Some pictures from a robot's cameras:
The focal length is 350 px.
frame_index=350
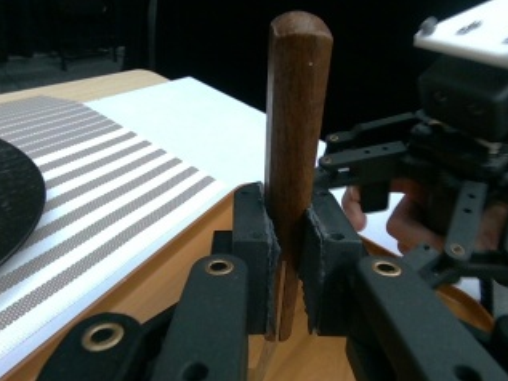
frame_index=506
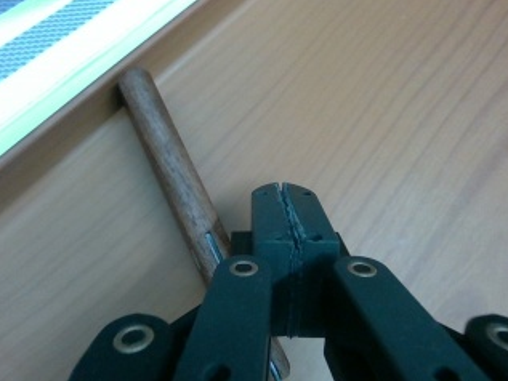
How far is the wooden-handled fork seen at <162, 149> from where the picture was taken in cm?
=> 10.4cm.
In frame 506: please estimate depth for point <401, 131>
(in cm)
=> 13.8cm.
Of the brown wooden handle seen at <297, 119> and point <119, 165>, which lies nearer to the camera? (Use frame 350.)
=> The brown wooden handle seen at <297, 119>.
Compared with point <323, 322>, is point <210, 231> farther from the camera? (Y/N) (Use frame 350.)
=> Y.
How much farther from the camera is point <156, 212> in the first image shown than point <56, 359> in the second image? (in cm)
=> 22.2cm.
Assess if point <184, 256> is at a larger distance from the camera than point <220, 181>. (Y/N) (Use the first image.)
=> N.
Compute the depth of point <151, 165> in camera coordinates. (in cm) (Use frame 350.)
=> 36.8cm.
